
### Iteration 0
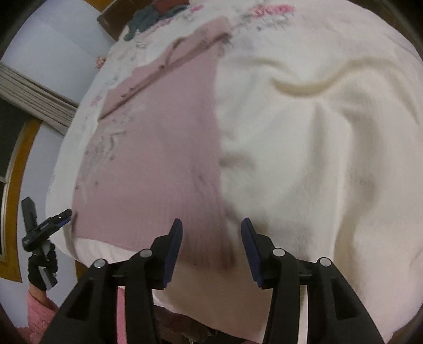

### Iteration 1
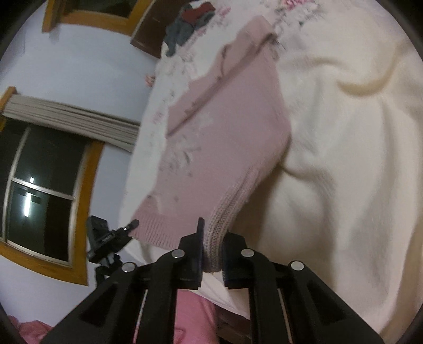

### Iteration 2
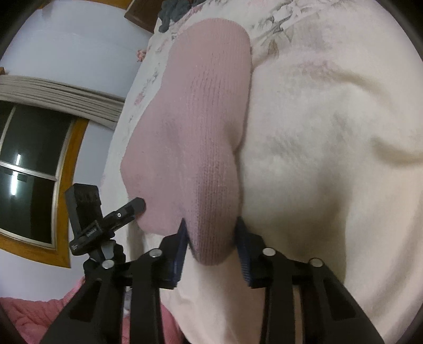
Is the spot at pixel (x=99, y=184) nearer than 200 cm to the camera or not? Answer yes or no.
Yes.
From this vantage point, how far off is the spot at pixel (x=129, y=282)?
6.3 cm.
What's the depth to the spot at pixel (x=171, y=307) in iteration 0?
12.1 cm.
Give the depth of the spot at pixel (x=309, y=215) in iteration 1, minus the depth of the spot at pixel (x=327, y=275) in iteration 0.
6.1 cm.
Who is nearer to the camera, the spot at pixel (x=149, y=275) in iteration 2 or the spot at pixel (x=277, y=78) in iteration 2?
The spot at pixel (x=149, y=275) in iteration 2.
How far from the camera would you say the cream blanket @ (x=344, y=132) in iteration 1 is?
9.5 cm.
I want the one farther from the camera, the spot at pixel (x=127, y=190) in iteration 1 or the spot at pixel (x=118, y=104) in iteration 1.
The spot at pixel (x=118, y=104) in iteration 1.
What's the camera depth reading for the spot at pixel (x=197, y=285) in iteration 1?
6.7 cm.
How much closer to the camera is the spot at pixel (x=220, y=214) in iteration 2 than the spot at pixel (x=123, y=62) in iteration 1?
139.9 cm.
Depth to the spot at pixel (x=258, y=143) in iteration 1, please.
18.2 cm.
